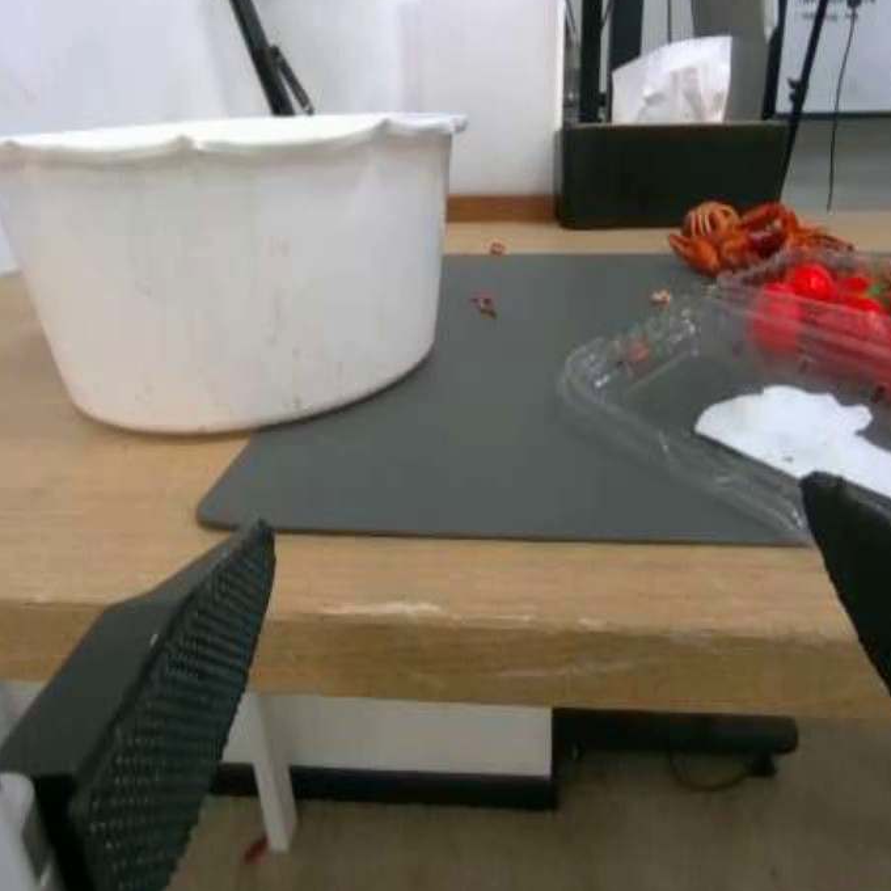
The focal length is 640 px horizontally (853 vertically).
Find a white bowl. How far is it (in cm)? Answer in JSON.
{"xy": [233, 274], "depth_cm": 23.9}
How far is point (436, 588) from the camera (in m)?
0.185
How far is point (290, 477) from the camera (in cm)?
23.9
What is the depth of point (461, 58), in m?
0.718
